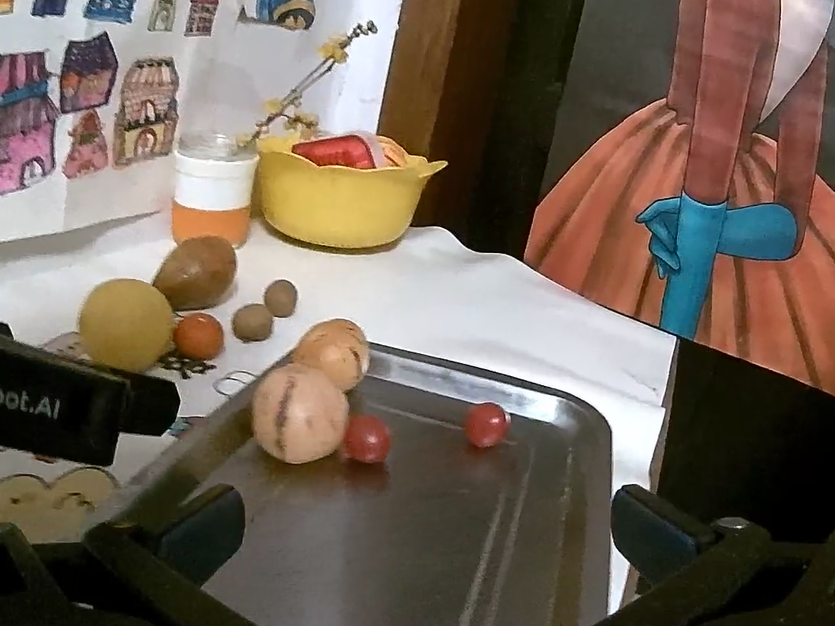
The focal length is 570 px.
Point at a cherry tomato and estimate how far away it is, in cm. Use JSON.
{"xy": [368, 441], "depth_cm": 28.1}
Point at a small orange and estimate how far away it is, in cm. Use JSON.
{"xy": [199, 334], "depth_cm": 33.9}
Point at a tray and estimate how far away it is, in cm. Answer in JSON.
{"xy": [452, 540], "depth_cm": 24.8}
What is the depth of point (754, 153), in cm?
70.4
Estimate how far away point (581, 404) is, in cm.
35.1
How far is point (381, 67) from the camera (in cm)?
67.7
